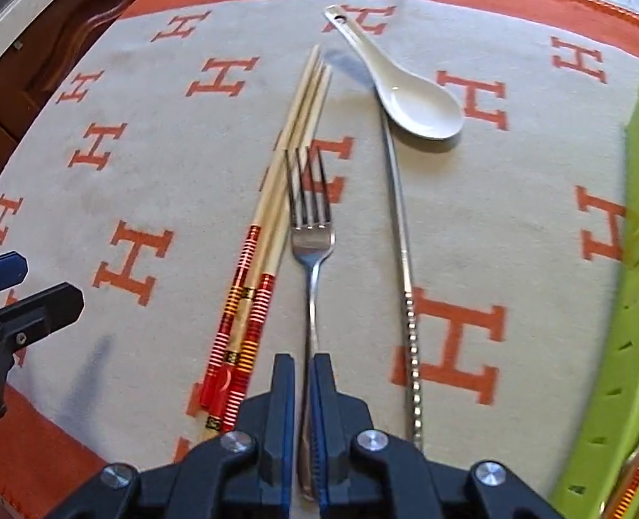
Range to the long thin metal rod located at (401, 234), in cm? Approximately 17.9 cm.
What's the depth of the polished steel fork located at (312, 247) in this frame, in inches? Approximately 7.3 in.
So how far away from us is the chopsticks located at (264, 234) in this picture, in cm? Approximately 19.1 cm.
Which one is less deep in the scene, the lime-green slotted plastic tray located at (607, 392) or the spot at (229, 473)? The spot at (229, 473).
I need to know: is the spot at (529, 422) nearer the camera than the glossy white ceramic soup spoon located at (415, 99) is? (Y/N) Y.
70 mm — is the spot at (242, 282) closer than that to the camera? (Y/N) N.
